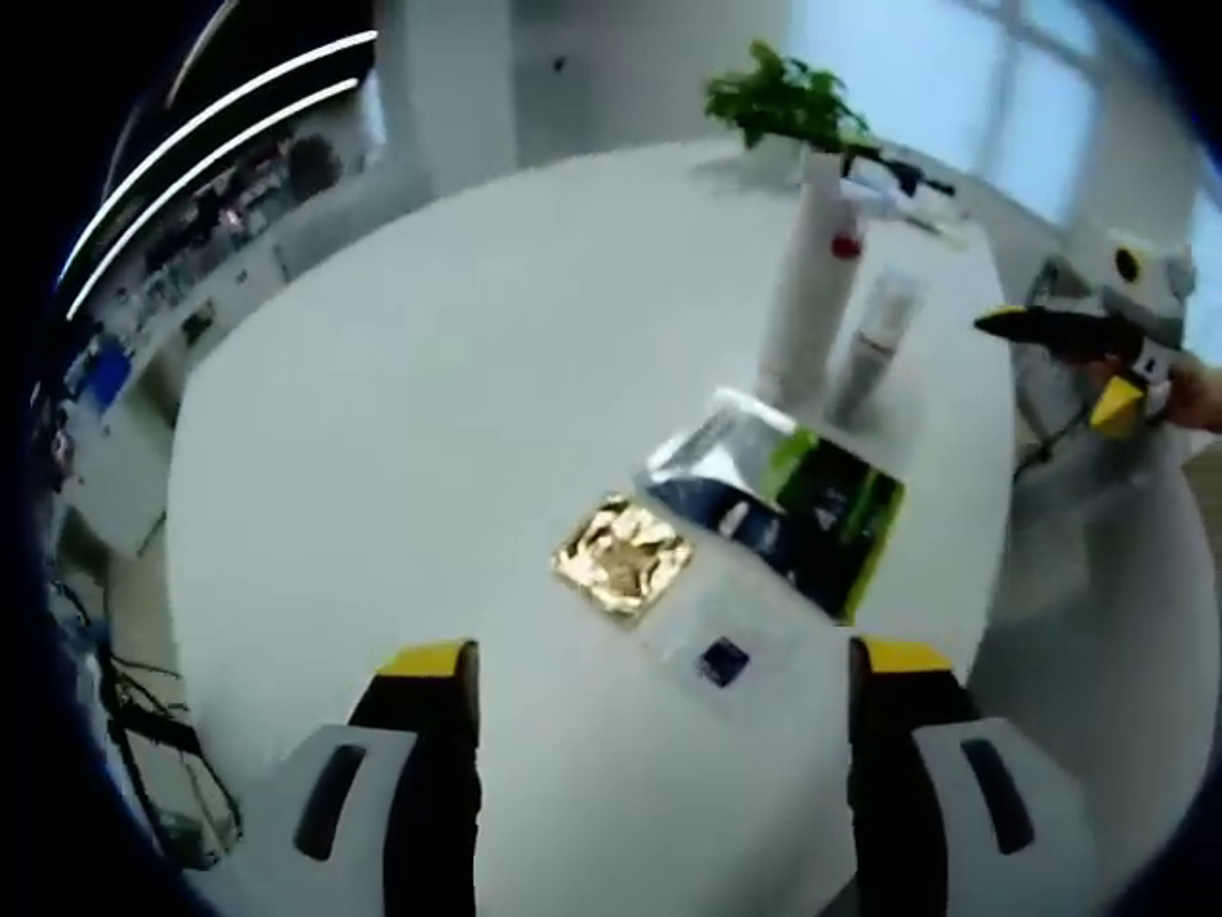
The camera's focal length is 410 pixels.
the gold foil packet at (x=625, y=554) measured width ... 6.1 centimeters.
